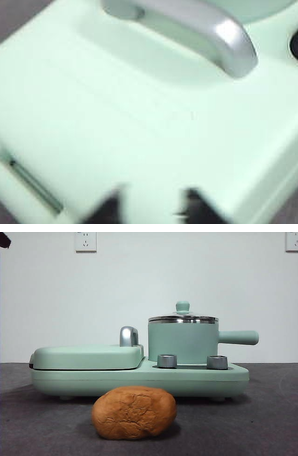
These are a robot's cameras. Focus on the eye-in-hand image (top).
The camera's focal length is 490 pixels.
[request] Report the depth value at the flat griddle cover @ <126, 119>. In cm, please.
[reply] 33.4 centimetres.
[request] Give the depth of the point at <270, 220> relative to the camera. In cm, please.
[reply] 32.7 centimetres.
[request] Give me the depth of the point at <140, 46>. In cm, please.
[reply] 37.4 centimetres.
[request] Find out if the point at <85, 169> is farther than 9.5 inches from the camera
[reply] Yes.
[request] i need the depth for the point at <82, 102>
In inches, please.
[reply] 14.0 inches.
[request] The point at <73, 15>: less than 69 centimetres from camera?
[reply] Yes.
